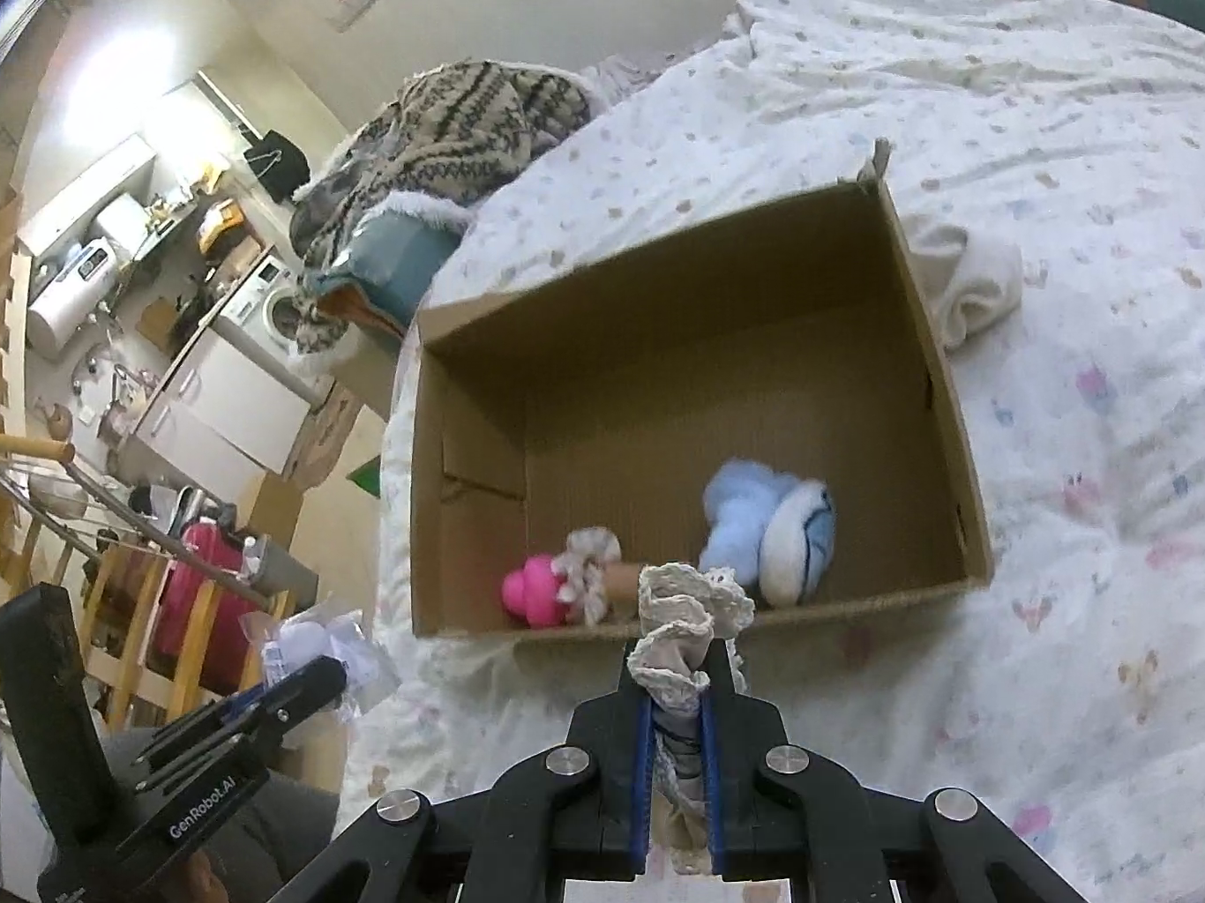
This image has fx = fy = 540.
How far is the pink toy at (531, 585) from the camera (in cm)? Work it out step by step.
True size ≈ 4.3 cm
Opposite edges: (527, 559), (540, 629)
Size in pixels = √((540 − 527)² + (629 − 559)²) = 71 px
Distance = focal length × true size / size in pixels = 540 × 4.3 / 71 = 32.7 cm
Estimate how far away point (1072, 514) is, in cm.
23.5
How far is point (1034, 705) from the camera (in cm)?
18.8
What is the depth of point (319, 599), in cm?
148.7
